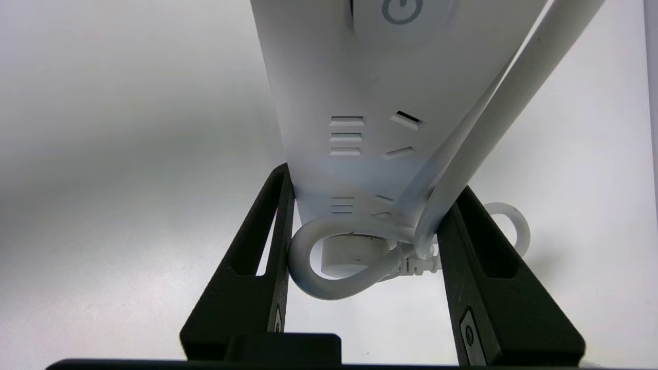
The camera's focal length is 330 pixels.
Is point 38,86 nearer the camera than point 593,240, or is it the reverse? point 38,86
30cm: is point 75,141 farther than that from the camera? no
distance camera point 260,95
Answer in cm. 23.1
